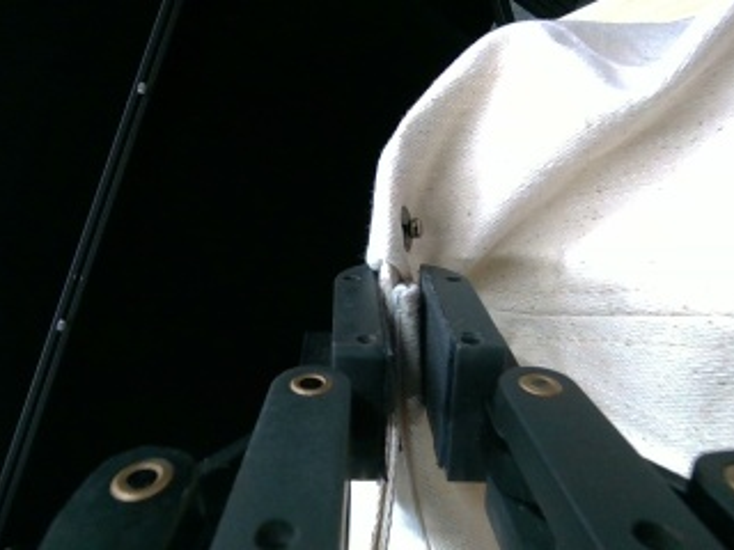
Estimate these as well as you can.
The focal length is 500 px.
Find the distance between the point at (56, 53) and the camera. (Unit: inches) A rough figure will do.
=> 38 in
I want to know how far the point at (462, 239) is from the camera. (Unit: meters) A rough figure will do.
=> 0.15 m
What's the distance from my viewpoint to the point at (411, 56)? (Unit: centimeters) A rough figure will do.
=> 132 cm
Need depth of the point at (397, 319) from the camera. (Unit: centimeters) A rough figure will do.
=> 10 cm
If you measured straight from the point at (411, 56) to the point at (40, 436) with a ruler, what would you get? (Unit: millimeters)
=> 1261 mm
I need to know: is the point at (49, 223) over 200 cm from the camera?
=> no
